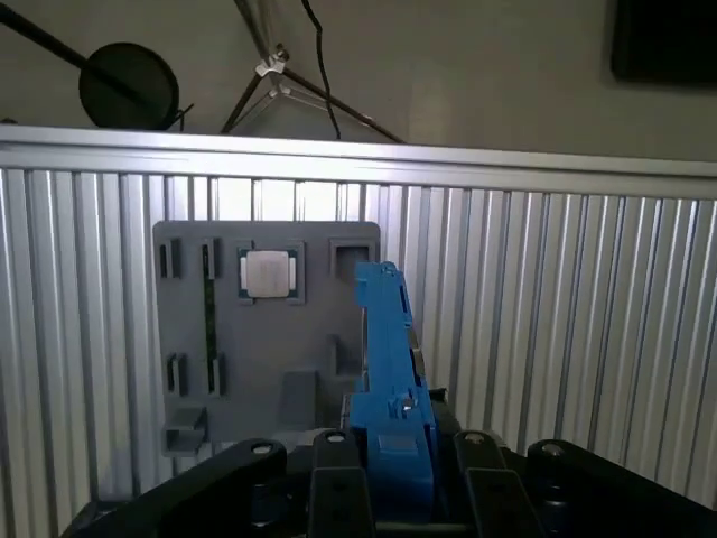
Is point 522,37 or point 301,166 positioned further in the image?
point 522,37

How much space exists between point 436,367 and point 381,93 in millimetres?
903

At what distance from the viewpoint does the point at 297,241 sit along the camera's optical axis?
0.406 meters

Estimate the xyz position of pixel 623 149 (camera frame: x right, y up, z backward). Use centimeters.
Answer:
(73.3, 34.6, -121.3)

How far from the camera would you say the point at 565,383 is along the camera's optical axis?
18.17 inches

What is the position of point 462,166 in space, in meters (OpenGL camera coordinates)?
(0.100, 0.104, -0.423)

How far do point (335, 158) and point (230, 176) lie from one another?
98 mm

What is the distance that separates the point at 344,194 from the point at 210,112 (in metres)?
0.869

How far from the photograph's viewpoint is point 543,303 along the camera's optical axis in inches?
17.52

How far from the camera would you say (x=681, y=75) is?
3.772 ft

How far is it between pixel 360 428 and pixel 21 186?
16.32 inches

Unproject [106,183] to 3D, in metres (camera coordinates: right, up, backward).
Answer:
(-0.225, 0.082, -0.394)

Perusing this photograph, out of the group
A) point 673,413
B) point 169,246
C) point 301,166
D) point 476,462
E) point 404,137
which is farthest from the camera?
point 404,137

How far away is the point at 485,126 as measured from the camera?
1.179 meters

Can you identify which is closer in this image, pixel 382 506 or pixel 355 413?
pixel 382 506

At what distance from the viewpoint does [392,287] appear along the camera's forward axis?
235 millimetres

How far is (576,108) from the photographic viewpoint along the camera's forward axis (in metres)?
1.193

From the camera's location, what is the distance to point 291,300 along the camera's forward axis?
0.410 metres

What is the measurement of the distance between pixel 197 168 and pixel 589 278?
1.295ft

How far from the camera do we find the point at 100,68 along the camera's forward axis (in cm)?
101.7

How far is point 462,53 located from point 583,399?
3.260 ft

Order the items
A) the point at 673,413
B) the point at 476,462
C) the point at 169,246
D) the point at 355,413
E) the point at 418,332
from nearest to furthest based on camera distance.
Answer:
1. the point at 476,462
2. the point at 355,413
3. the point at 169,246
4. the point at 418,332
5. the point at 673,413

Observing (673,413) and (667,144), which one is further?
(667,144)
